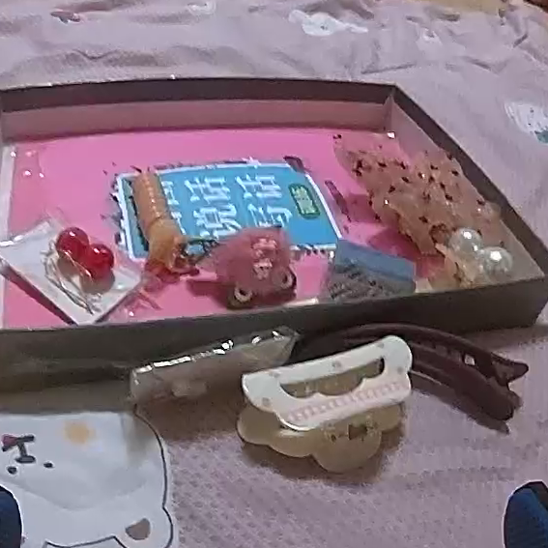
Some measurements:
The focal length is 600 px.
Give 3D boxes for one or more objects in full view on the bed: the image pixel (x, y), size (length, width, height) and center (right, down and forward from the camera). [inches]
cream hair claw clip: [337, 411]; [2.9, 1.6, 0.9]; [1.0, 2.2, 9.2] in
clear plastic packet: [200, 372]; [2.6, 0.4, 1.2]; [-1.0, 1.6, 9.1] in

